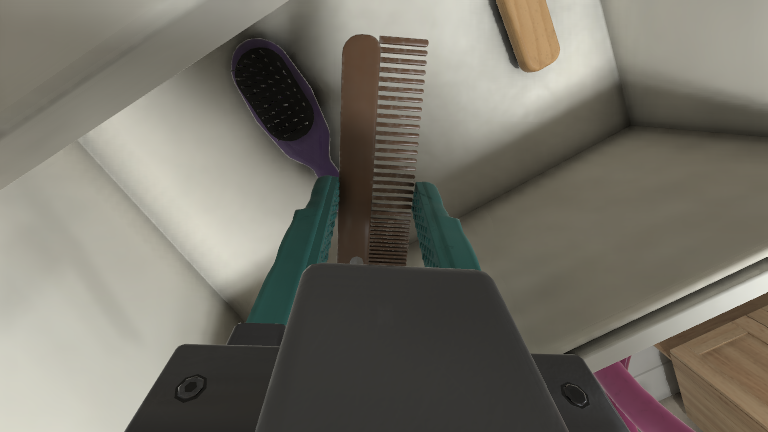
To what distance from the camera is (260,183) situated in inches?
14.33

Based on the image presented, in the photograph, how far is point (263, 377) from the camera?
55 mm

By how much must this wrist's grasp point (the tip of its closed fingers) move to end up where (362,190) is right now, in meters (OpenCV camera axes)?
(-0.007, -0.001, -0.002)

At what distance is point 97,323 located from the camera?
0.858ft

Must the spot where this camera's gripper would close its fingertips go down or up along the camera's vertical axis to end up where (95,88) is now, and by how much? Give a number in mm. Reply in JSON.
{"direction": "up", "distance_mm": 20}

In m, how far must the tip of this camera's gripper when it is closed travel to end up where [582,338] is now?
0.154

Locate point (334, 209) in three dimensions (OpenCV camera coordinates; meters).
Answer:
(-0.022, -0.003, 0.142)

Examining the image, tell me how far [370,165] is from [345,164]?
0.042 ft

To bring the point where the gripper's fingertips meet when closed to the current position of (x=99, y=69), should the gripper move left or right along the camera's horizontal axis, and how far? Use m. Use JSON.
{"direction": "left", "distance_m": 0.061}

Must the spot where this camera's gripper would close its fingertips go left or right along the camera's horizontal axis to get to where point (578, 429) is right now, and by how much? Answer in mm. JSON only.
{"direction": "right", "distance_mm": 36}

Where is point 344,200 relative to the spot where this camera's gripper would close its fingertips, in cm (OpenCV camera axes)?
(-1.7, 0.4, 0.0)

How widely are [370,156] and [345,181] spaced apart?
18 millimetres

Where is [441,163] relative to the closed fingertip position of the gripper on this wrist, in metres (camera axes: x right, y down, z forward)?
(0.072, -0.050, 0.205)

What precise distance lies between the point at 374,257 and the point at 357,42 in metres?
0.110

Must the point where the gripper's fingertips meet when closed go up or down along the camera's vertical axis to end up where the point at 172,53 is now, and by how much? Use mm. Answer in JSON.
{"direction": "up", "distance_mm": 31}

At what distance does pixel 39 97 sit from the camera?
0.235 feet

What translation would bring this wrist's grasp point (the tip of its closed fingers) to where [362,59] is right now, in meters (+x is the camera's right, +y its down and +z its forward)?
(-0.006, -0.061, -0.021)

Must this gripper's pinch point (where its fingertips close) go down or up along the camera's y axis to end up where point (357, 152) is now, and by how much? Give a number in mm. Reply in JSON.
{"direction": "up", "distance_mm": 20}

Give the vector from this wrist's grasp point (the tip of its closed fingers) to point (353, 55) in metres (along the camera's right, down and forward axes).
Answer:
(-0.010, -0.062, -0.022)

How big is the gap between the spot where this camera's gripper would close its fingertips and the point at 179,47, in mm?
104
